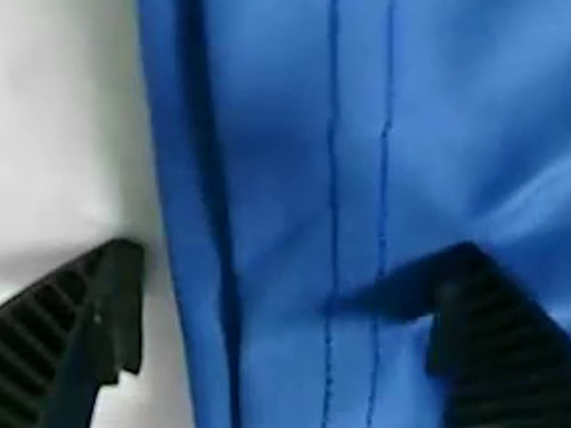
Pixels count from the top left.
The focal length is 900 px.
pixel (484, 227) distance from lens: 0.115 m
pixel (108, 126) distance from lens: 0.100 m
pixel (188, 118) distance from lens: 0.098 m
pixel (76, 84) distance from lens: 0.096 m
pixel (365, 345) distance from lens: 0.123 m
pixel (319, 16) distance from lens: 0.093 m
